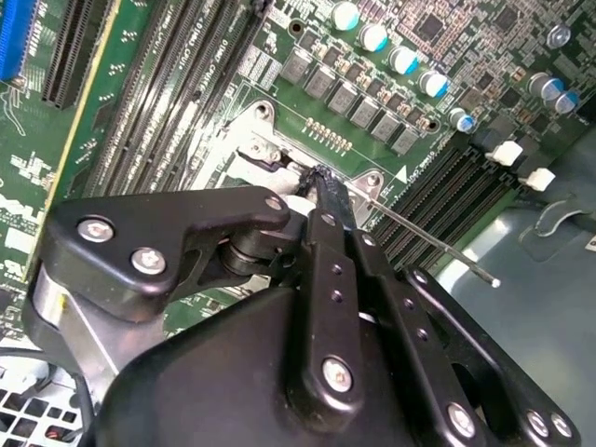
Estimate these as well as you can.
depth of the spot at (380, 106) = 5.7 in
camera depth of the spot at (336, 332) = 2.9 in
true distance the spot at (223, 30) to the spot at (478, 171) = 4.6 in
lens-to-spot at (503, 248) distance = 6.8 in
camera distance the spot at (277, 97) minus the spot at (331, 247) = 1.4 in
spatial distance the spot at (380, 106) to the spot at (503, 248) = 3.6 in
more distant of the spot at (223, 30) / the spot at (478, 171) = the spot at (478, 171)
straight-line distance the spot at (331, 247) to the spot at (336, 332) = 1.5 in
